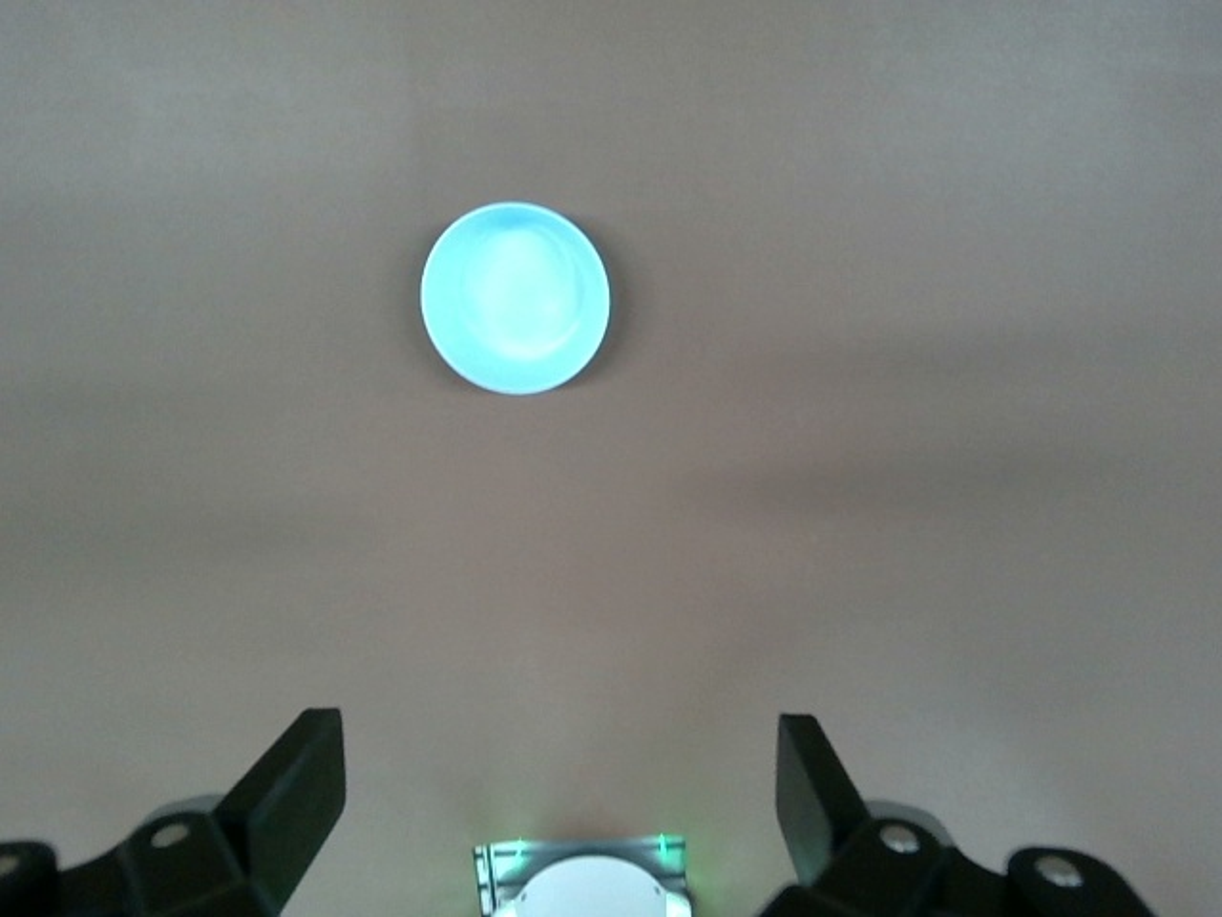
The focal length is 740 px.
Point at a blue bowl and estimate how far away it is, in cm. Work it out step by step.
Pixel: (516, 295)
Opposite edges: (515, 203), (515, 394)
Span in pixels = 394 − 203 = 191 px
Physical span ≈ 12.2 cm
Distance = focal length × physical span / span in pixels = 740 × 12.2 / 191 = 47.3 cm
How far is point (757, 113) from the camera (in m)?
0.480
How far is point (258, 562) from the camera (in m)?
0.575
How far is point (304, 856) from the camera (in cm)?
13.2
